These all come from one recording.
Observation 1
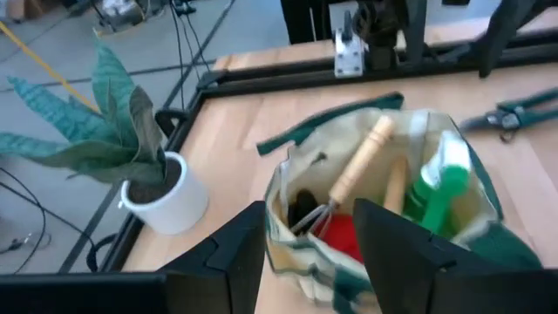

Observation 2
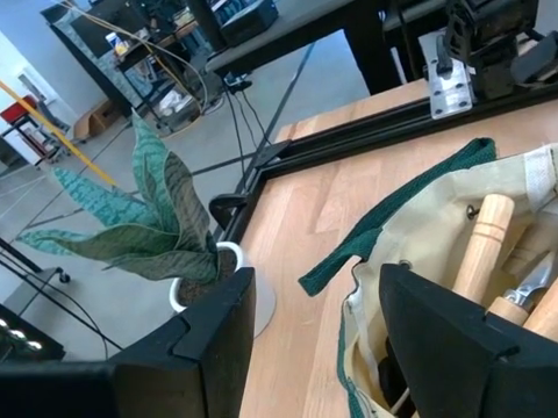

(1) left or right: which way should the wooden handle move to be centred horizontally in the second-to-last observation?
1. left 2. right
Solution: 1.
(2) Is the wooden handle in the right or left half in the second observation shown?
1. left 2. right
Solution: 2.
